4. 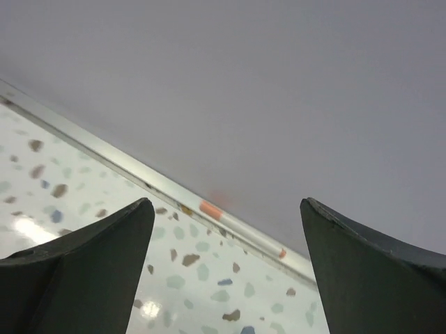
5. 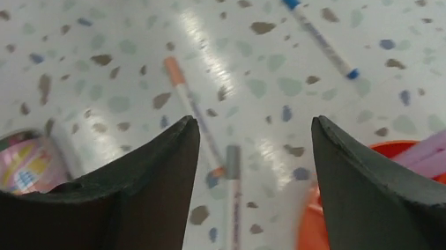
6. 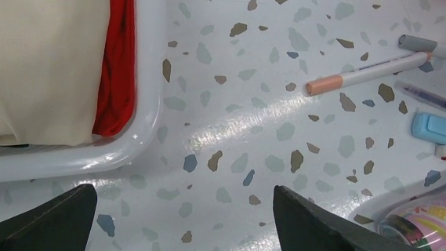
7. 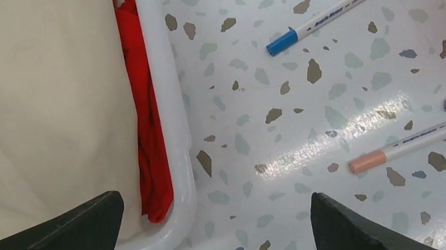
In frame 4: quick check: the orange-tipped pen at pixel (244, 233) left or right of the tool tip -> right
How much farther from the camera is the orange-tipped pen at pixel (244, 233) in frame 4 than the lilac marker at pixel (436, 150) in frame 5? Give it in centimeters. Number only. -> 12.1
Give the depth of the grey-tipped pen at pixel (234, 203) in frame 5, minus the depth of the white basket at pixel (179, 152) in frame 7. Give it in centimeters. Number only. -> 10.3
